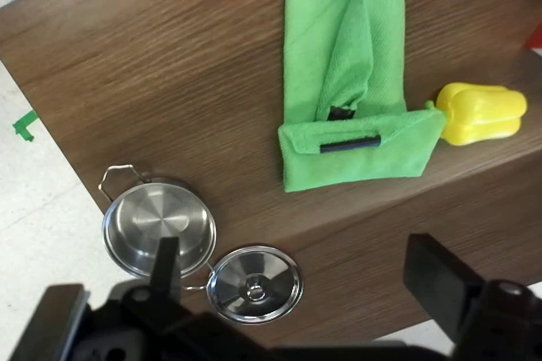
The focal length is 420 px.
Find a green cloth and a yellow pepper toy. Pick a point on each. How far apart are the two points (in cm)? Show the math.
Green cloth: at (346, 82), depth ≈ 30.5 cm
Yellow pepper toy: at (480, 113), depth ≈ 30.1 cm
Offset in the image plane ≈ 9.8 cm
Depth offset = 30.5 - 30.1 = 0.4 cm
Distance = √(offset in the image plane² + depth offset²) = √(9.8² + 0.4²) = 9.8 cm
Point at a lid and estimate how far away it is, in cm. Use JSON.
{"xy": [255, 285], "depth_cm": 42.4}
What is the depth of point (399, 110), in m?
0.318
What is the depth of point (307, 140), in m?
0.320
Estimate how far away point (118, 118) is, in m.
0.342
